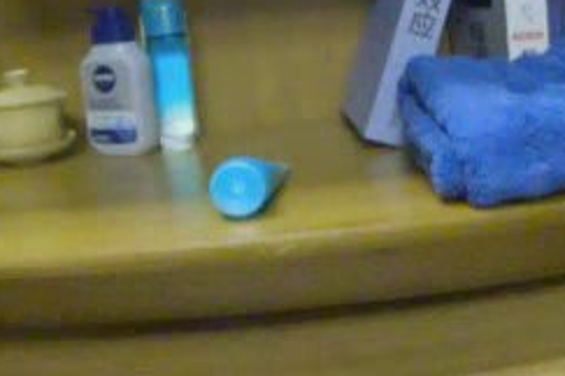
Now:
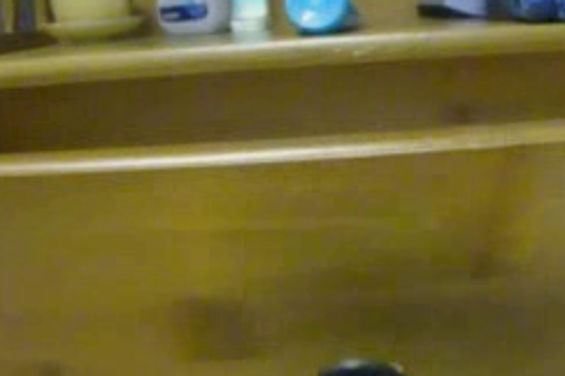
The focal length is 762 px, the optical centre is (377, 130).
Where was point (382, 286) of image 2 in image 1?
out of view
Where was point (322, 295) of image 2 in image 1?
out of view
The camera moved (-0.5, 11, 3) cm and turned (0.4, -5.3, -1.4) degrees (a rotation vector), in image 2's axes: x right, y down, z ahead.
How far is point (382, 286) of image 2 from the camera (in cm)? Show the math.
Match in image 1: out of view, so can't triangulate
Estimated depth ≈ 16.1 cm
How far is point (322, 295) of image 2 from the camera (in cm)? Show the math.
Match in image 1: out of view, so can't triangulate
Estimated depth ≈ 16.1 cm
